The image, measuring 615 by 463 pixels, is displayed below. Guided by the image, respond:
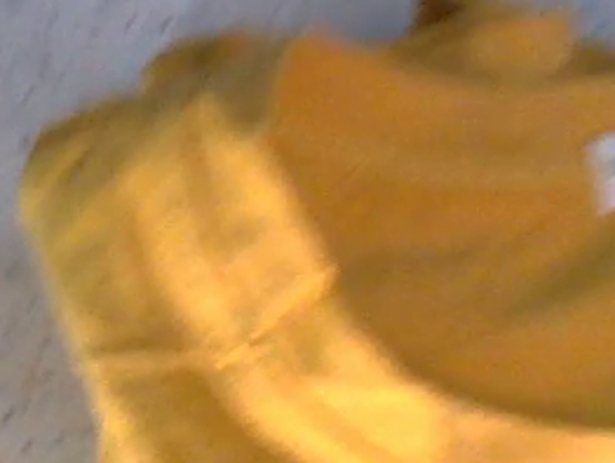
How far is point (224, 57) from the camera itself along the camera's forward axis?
17.4cm

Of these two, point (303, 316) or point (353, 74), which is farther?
point (353, 74)

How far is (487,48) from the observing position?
0.657ft

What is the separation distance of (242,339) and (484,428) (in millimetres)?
50

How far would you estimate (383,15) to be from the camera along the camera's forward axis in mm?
279

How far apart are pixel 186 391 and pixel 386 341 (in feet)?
0.116

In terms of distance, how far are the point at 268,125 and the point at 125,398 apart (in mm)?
49

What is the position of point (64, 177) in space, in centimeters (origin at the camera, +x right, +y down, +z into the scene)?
(-4.1, -0.9, 15.3)

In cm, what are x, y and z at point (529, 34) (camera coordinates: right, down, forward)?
(5.0, -4.5, 20.7)

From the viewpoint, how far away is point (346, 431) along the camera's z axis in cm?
15.2

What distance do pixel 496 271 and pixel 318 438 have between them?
0.172 feet

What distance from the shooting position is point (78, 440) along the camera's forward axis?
0.699ft

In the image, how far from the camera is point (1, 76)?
0.219m

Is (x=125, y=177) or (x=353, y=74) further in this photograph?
(x=353, y=74)

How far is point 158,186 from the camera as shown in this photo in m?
0.148

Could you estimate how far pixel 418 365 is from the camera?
0.161 metres

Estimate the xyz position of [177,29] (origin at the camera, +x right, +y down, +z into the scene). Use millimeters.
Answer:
(-35, -54, 244)

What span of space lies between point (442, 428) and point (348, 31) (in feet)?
0.477

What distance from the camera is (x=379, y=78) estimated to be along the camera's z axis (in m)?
0.175

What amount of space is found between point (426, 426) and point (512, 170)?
62 millimetres
